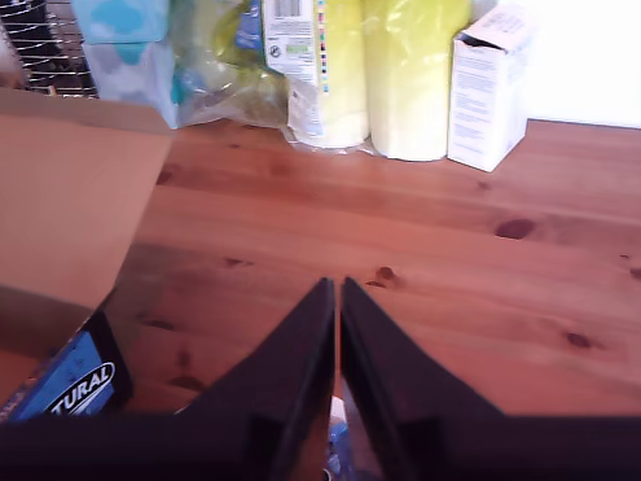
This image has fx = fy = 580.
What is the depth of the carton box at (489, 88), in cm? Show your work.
Physical span ≈ 17.4 cm
Edges: (484, 170), (495, 8)
Apparent span = √((495 - 484)² + (170 - 8)²) = 162 px
Depth = focal length · physical span / apparent span = 580 · 17.4 / 162 = 62.3 cm
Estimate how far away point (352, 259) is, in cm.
55.6
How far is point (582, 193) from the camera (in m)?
0.61
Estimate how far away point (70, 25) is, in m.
0.83
